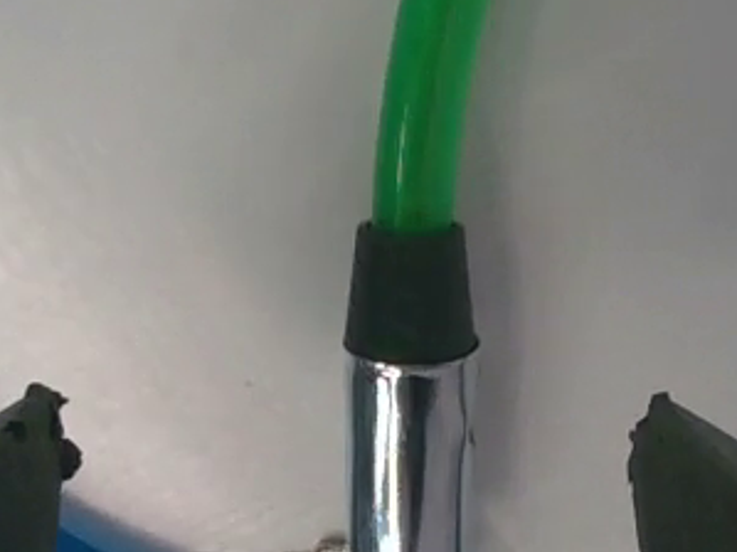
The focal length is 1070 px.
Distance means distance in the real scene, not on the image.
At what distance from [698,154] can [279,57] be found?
2.77 inches

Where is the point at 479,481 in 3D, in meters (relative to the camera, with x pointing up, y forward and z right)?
(-0.038, 0.195, 0.020)

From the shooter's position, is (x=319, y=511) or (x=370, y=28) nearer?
(x=370, y=28)

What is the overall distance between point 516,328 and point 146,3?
0.083 metres

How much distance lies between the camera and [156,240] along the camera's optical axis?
18.7 centimetres

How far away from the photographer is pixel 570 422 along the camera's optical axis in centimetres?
19.0

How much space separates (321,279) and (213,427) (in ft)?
0.118

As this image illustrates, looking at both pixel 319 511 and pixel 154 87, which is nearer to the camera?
pixel 154 87

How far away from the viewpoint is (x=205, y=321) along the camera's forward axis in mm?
191

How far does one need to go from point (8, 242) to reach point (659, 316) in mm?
115

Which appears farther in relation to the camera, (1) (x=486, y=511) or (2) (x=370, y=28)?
(1) (x=486, y=511)

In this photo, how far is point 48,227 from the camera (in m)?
0.188

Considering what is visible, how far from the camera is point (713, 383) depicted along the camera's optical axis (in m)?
0.185

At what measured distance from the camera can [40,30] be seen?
17.8 centimetres

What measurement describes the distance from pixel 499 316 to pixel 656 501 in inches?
2.26

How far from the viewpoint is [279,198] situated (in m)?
0.183

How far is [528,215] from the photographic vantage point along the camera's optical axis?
18.0 centimetres

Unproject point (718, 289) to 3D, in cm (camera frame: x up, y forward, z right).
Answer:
(-0.2, 18.1, 5.9)

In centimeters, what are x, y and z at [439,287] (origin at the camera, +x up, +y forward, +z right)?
(-0.2, 16.9, 1.1)

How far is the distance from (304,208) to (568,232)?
0.045 metres

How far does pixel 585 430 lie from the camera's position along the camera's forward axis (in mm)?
190
